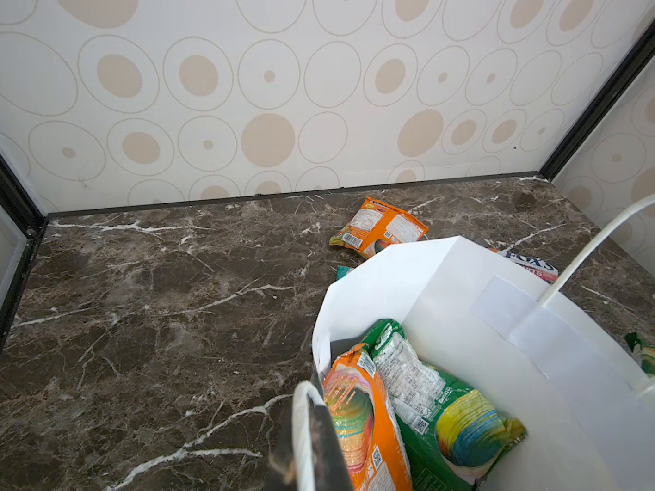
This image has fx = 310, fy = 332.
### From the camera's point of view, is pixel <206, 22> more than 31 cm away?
yes

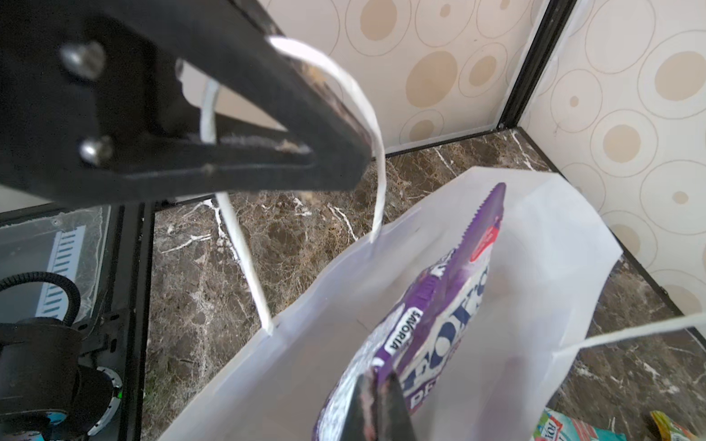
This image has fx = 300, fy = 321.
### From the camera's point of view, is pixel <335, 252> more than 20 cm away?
yes

